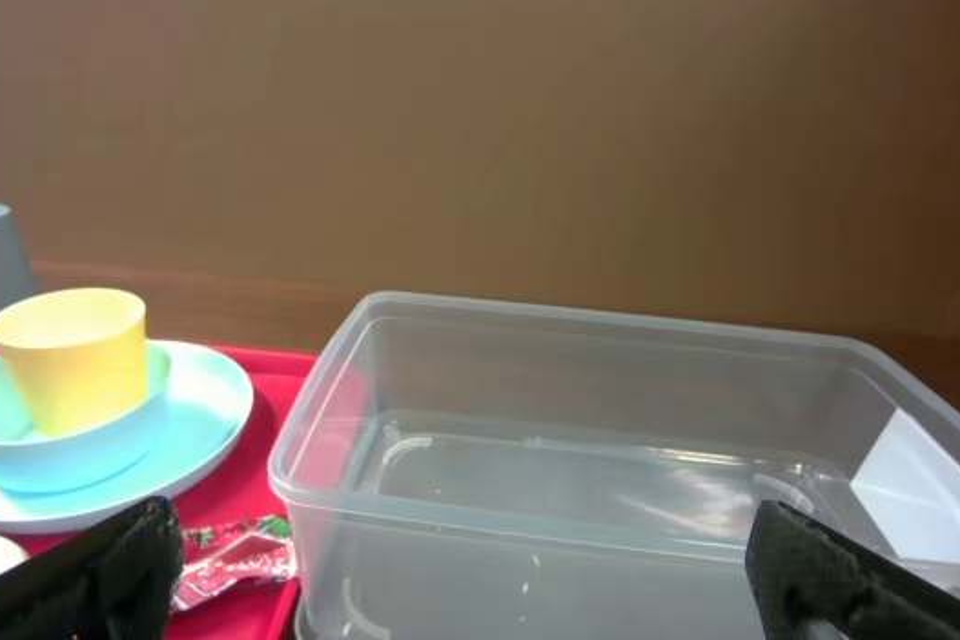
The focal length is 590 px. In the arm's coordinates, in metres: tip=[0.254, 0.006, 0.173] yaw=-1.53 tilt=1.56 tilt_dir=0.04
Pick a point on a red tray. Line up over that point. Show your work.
Red tray: pixel (248, 613)
Where the gripper would land: below the image
Offset right in the image ≈ -0.086 m
Offset up in the image ≈ 0.113 m
Image right, in the arm's axes = (cos(yaw), sin(yaw)) = (cos(-1.53), sin(-1.53)) = (0.041, -0.999)
Image up, in the arm's axes = (-sin(yaw), cos(yaw)) = (0.999, 0.041)
Move = offset right · image right + offset up · image up = -0.086 · (0.041, -0.999) + 0.113 · (0.999, 0.041) = (0.109, 0.091) m
Target = tip + move = (0.254, 0.006) + (0.109, 0.091) = (0.363, 0.097) m
Length of the move = √(0.109² + 0.091²) = 0.142 m
Lined up to begin with (within 0.02 m)? 0.142 ≥ 0.02, so no
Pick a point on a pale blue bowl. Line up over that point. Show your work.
Pale blue bowl: pixel (30, 464)
Where the gripper would land: below the image
Offset right in the image ≈ -0.214 m
Offset up in the image ≈ 0.166 m
Image right, in the arm's axes = (cos(yaw), sin(yaw)) = (cos(-1.53), sin(-1.53)) = (0.041, -0.999)
Image up, in the arm's axes = (-sin(yaw), cos(yaw)) = (0.999, 0.041)
Move = offset right · image right + offset up · image up = -0.214 · (0.041, -0.999) + 0.166 · (0.999, 0.041) = (0.157, 0.221) m
Target = tip + move = (0.254, 0.006) + (0.157, 0.221) = (0.411, 0.227) m
Length of the move = √(0.157² + 0.221²) = 0.271 m
Lined up to begin with (within 0.02 m)? 0.271 ≥ 0.02, so no
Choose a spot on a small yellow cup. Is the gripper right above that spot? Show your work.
Small yellow cup: pixel (51, 356)
Where the gripper would land: below the image
Offset right in the image ≈ -0.213 m
Offset up in the image ≈ 0.198 m
Image right, in the arm's axes = (cos(yaw), sin(yaw)) = (cos(-1.53), sin(-1.53)) = (0.041, -0.999)
Image up, in the arm's axes = (-sin(yaw), cos(yaw)) = (0.999, 0.041)
Move = offset right · image right + offset up · image up = -0.213 · (0.041, -0.999) + 0.198 · (0.999, 0.041) = (0.189, 0.221) m
Target = tip + move = (0.254, 0.006) + (0.189, 0.221) = (0.443, 0.227) m
Length of the move = √(0.189² + 0.221²) = 0.291 m
Lined up (within 0.02 m)? 0.291 ≥ 0.02, so no
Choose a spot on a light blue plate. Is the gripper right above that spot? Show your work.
Light blue plate: pixel (208, 387)
Where the gripper would land: below the image
Offset right in the image ≈ -0.173 m
Offset up in the image ≈ 0.285 m
Image right, in the arm's axes = (cos(yaw), sin(yaw)) = (cos(-1.53), sin(-1.53)) = (0.041, -0.999)
Image up, in the arm's axes = (-sin(yaw), cos(yaw)) = (0.999, 0.041)
Move = offset right · image right + offset up · image up = -0.173 · (0.041, -0.999) + 0.285 · (0.999, 0.041) = (0.278, 0.185) m
Target = tip + move = (0.254, 0.006) + (0.278, 0.185) = (0.532, 0.191) m
Length of the move = √(0.278² + 0.185²) = 0.334 m
Lined up (within 0.02 m)? 0.334 ≥ 0.02, so no
